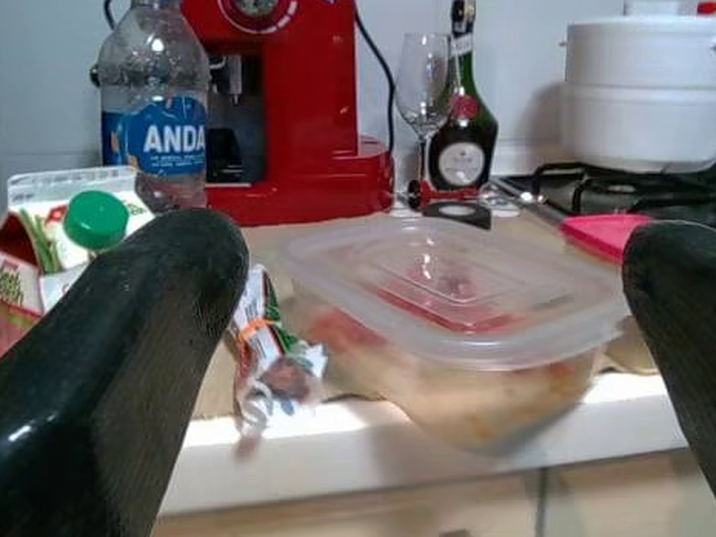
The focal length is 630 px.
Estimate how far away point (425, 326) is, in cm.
26.9
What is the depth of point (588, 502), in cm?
35.8
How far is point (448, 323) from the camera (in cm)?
28.4
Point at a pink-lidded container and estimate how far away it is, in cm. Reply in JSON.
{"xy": [481, 330], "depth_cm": 27.4}
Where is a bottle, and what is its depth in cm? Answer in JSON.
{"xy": [153, 65], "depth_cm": 35.7}
